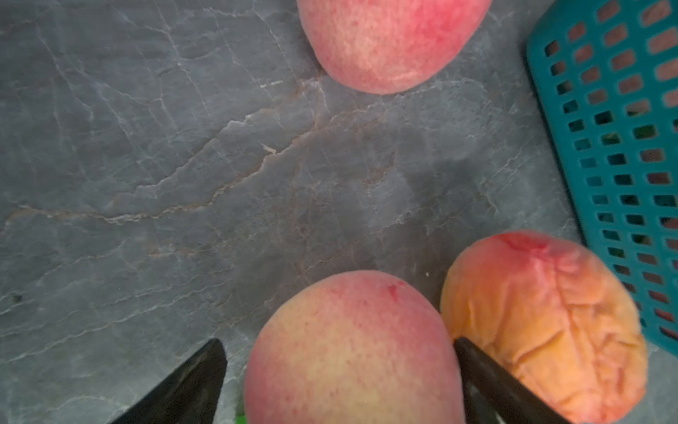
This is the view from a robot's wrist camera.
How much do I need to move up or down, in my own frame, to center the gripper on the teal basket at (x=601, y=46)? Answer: Jog 10.4 centimetres up.
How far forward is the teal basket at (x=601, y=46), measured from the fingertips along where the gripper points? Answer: Still 6.8 centimetres.
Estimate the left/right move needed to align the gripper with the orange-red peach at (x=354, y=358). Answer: Roughly 0.5 centimetres to the right for the orange-red peach at (x=354, y=358).
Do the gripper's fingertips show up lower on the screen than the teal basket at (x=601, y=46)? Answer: Yes.
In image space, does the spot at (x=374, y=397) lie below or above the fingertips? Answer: The spot at (x=374, y=397) appears below the fingertips in the picture.
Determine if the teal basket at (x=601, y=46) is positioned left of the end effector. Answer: No.
